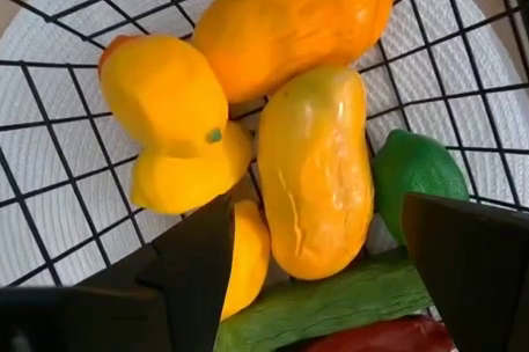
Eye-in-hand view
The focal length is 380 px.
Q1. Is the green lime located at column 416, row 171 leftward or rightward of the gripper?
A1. right

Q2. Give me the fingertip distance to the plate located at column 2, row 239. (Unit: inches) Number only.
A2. 9.7

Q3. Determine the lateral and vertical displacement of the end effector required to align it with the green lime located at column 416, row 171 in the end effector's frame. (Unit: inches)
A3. 2.2 to the right, then 1.0 down

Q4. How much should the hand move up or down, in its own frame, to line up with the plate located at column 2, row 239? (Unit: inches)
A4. 3.5 down

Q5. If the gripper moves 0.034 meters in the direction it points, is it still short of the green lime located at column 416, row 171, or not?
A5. yes

